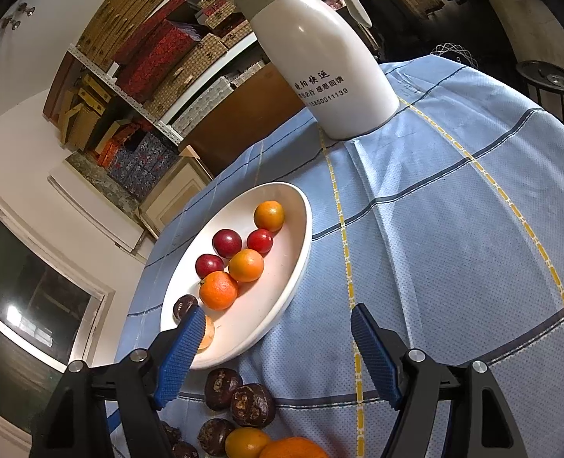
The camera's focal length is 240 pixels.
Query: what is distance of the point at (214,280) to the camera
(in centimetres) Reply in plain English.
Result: The range from the camera to the point at (214,280) is 24.7 centimetres.
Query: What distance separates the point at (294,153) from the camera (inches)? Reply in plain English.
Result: From the viewpoint of this photo, the point at (294,153) is 16.8 inches away.
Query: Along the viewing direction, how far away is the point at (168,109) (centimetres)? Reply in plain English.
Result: From the viewpoint of this photo, the point at (168,109) is 103.8 centimetres away.
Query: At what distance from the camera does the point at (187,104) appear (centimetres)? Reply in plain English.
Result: The point at (187,104) is at a depth of 108.1 centimetres.
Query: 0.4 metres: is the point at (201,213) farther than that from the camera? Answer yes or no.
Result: Yes.
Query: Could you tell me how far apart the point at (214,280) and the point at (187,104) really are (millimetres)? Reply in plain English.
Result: A straight line from the point at (214,280) to the point at (187,104) would be 1183 millimetres long.
